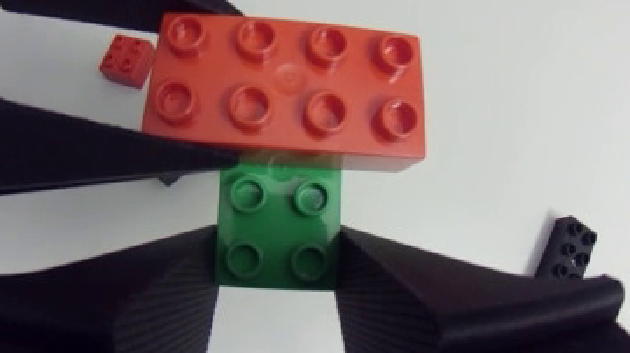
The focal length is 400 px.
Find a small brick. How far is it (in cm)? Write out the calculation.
Location: (282, 229)
Opposite edges: (218, 221), (341, 225)
Size in the image = sqrt((341 - 218)^2 + (225 - 221)^2) = 123 px
Actual size ≈ 3.1 cm
Distance from the camera = focal length * actual size / size in the image = 400 * 3.1 / 123 = 10.1 cm
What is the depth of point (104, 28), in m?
0.300
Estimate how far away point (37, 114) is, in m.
0.062
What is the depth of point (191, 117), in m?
0.082
